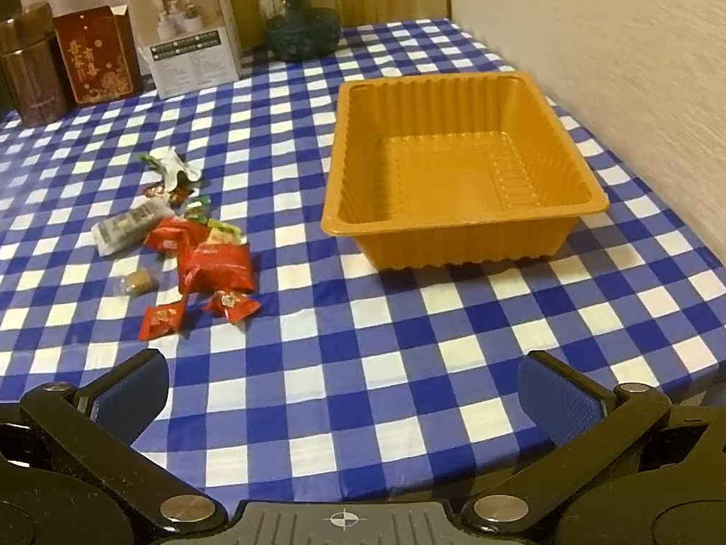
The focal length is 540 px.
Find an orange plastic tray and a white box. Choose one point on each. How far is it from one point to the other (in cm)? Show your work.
Orange plastic tray: pixel (450, 168), depth ≈ 53.8 cm
White box: pixel (180, 11), depth ≈ 71.6 cm
Difference in the image plane ≈ 43.3 cm
Depth difference = 71.6 − 53.8 = 17.8 cm
Straight-line distance = √(difference in the image plane² + depth difference²) = √(43.3² + 17.8²) = 46.8 cm
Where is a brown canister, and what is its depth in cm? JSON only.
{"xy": [25, 40], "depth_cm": 71.1}
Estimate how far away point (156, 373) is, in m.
0.116
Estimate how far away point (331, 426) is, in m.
0.321
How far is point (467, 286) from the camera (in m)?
0.403
